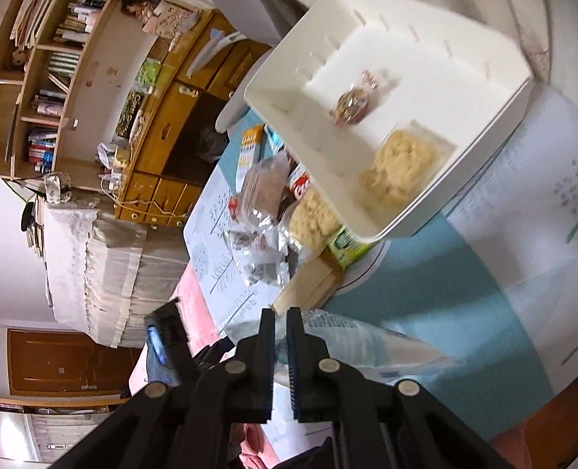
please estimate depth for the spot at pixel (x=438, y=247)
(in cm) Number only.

23.8

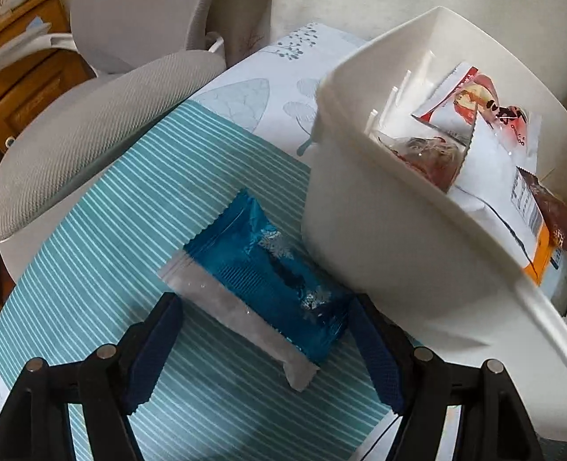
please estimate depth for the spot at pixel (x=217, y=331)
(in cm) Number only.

11.6

